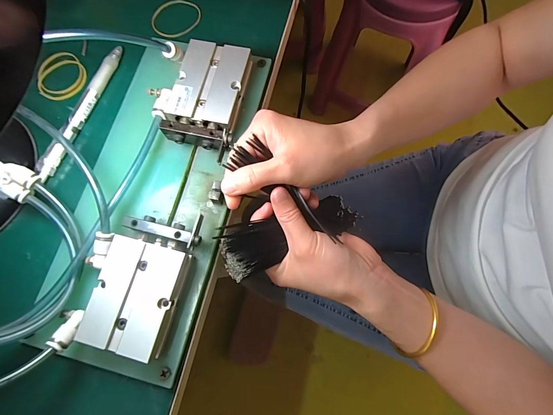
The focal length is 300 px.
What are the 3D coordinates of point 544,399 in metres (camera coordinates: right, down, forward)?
(0.199, 0.142, 0.221)

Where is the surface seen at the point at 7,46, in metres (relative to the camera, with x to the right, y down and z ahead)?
(-0.098, -0.059, 0.109)

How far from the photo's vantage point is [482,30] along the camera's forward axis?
0.277 meters

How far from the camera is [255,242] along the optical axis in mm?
232

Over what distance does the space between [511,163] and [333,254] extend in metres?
0.234

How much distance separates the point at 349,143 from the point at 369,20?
25.80 inches

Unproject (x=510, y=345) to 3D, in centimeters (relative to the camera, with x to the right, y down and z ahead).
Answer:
(19.1, 11.3, 24.4)

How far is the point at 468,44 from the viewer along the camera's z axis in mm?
276

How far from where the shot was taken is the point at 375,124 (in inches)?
9.30

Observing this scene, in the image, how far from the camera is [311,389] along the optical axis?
1.012 m

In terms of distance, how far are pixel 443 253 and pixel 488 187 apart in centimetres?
9.6

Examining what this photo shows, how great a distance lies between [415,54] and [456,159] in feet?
1.487

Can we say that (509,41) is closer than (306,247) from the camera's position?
No

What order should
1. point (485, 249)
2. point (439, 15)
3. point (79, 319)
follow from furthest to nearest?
point (439, 15)
point (485, 249)
point (79, 319)

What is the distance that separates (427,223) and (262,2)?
0.355 metres

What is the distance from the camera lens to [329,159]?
0.221m

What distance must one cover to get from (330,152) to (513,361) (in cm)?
21.7

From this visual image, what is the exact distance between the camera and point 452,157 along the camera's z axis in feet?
1.432

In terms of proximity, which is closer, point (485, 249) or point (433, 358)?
point (433, 358)

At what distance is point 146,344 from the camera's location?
0.648ft

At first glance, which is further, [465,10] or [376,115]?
[465,10]

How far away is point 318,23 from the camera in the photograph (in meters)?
1.028

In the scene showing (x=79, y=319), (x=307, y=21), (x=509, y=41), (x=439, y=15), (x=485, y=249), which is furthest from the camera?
(x=307, y=21)
